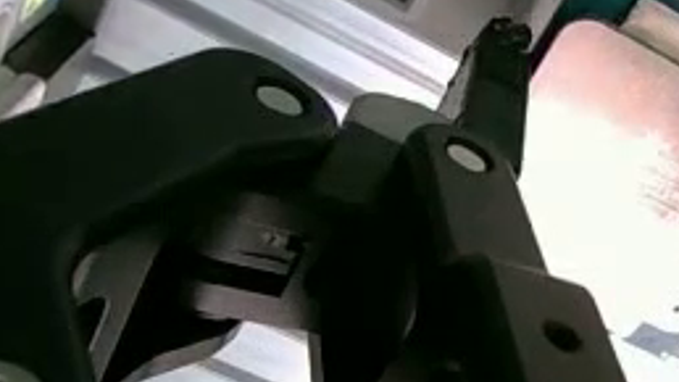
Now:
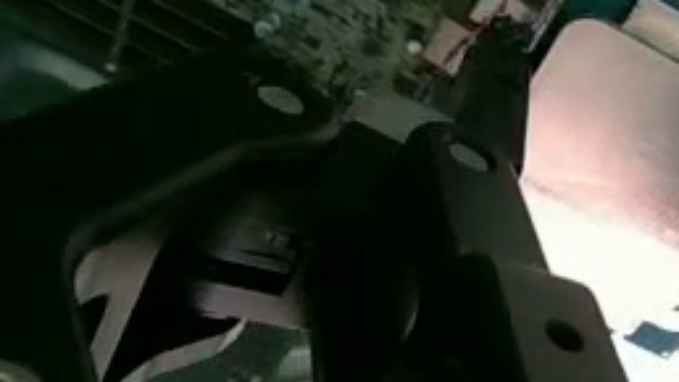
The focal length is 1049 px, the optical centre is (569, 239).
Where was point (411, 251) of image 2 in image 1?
on the gripper
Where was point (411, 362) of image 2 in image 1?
on the gripper
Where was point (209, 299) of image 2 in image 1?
on the gripper
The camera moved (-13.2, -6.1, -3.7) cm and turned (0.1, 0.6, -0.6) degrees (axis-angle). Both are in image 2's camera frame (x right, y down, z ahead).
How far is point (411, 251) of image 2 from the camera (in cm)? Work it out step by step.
Same point in image 1: it moves with the camera, so can't triangulate
Depth: about 10.1 cm
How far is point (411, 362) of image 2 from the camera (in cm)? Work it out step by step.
Same point in image 1: it moves with the camera, so can't triangulate
Depth: about 9.3 cm
